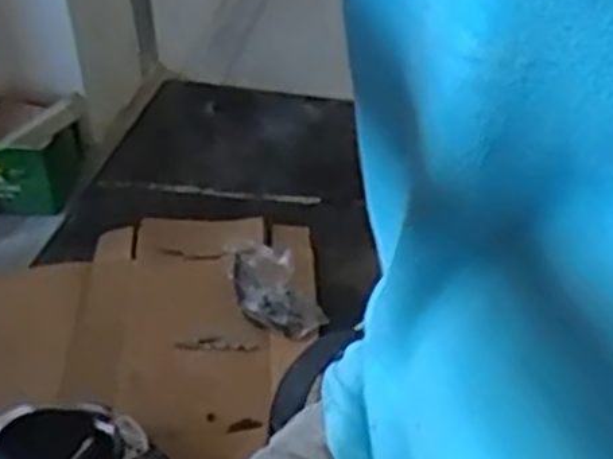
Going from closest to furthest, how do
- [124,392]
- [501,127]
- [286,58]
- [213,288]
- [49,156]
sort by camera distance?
[501,127] < [124,392] < [213,288] < [49,156] < [286,58]

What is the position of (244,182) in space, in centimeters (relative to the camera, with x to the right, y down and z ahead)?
(-7.3, -5.6, 109.8)

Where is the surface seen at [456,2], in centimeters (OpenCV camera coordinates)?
(3.5, -5.3, 21.4)

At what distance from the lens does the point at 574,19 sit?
0.640 ft

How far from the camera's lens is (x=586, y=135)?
0.697ft

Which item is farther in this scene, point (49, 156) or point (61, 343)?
point (49, 156)

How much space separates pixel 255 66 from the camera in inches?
54.88

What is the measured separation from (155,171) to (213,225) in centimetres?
15.0

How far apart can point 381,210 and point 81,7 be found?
0.79 meters

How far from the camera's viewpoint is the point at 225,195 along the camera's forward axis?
1067mm

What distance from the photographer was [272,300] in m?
0.91

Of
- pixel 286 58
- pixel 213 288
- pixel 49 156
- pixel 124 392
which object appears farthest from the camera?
pixel 286 58

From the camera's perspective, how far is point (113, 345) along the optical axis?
35.14 inches

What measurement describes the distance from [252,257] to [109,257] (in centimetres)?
15.0

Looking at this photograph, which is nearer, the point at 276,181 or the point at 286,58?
the point at 276,181

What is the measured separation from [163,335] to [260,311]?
3.92 inches

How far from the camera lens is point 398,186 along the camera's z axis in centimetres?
30.4

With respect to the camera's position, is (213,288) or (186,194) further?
(186,194)

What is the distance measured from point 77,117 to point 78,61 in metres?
0.06

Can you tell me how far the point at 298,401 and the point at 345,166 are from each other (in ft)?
2.29

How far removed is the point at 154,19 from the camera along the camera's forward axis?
129.1cm

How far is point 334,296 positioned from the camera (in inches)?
36.32

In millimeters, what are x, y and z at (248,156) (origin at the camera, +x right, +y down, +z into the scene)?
(-71, -90, 1140)
